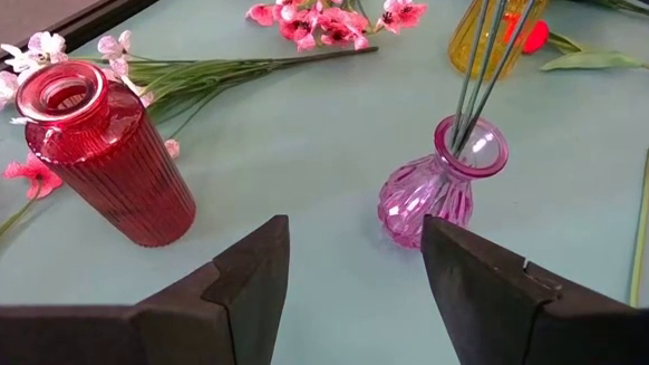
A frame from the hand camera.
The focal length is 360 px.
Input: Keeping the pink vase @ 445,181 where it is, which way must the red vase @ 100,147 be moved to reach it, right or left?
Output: Right
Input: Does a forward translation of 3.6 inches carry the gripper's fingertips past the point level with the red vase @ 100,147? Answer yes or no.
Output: Yes
